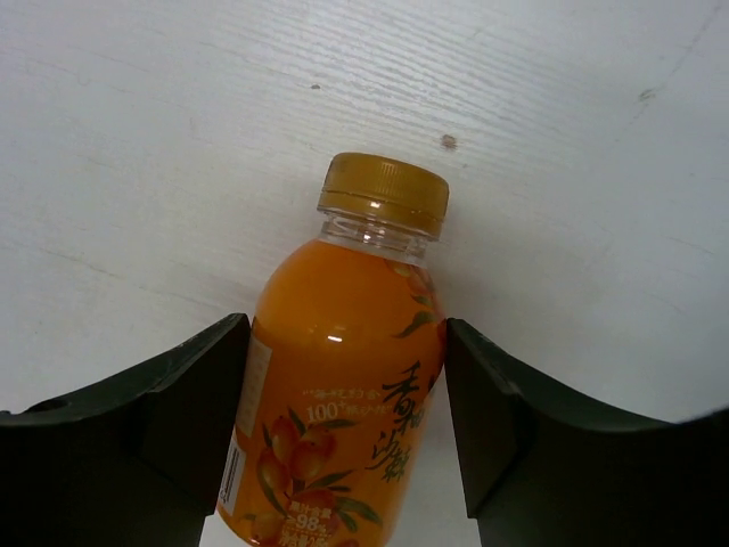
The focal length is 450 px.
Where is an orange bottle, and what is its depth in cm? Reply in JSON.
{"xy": [347, 341], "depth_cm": 11.1}
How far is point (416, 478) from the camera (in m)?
0.210
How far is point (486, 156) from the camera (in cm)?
17.3
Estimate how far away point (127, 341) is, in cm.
20.4
